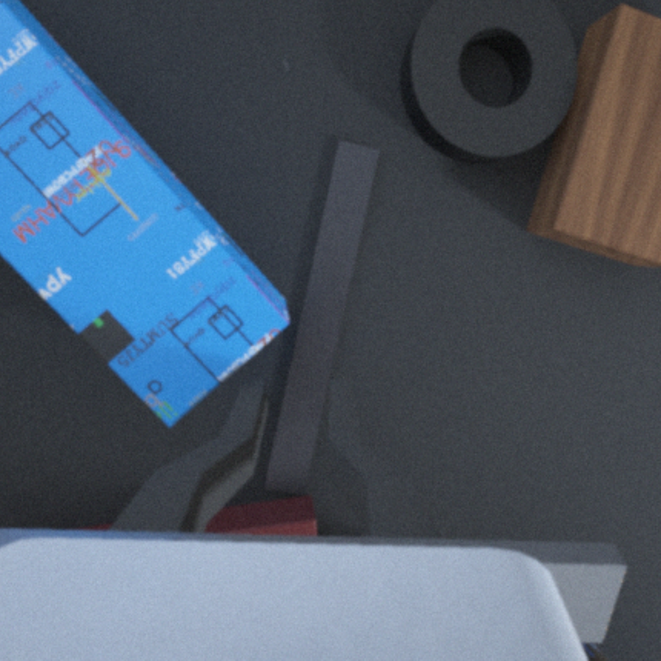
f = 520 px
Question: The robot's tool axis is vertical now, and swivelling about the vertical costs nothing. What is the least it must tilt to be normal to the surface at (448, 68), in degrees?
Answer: 0

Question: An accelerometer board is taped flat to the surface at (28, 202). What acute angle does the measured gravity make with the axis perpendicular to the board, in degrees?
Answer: 0

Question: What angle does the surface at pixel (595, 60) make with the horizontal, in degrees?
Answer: 90

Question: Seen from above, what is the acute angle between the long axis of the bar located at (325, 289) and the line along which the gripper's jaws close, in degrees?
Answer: 79

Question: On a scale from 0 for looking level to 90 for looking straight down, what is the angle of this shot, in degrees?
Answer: 79

